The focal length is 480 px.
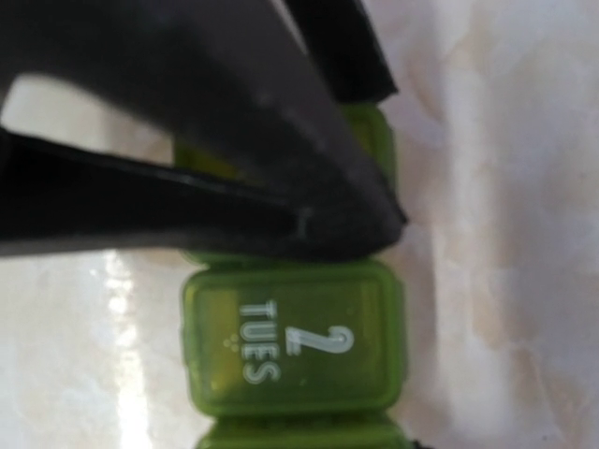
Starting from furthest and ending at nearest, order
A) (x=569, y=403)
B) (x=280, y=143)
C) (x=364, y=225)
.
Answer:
(x=569, y=403) > (x=364, y=225) > (x=280, y=143)

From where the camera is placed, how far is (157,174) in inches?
2.72

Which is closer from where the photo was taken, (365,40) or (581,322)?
(365,40)

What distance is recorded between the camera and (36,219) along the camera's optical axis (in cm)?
6.0

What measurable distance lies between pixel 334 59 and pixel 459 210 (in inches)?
1.90

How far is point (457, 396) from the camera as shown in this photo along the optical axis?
107mm

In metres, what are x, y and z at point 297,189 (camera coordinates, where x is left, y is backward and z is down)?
(0.000, -0.056, -0.004)

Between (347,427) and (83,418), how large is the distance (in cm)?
7.0

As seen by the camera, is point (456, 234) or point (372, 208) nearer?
point (372, 208)

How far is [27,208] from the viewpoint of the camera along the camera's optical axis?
0.198ft

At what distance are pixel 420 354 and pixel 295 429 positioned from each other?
0.039 meters

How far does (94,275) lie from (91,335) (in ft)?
0.049

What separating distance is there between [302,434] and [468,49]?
9.7 centimetres

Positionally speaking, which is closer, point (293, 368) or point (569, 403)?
point (293, 368)

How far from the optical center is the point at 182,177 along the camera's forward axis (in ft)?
0.230

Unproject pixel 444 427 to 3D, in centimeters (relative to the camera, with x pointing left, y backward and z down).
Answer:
(-3.6, -10.6, 4.8)

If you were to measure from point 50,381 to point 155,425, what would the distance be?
0.030m

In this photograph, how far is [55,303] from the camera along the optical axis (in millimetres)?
113

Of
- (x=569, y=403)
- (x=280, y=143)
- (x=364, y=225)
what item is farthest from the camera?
(x=569, y=403)

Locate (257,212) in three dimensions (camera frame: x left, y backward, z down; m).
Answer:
(0.006, -0.073, -0.002)

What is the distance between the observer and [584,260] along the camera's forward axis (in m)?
0.107

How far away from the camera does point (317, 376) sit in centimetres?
8.4

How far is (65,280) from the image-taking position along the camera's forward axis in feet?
0.370
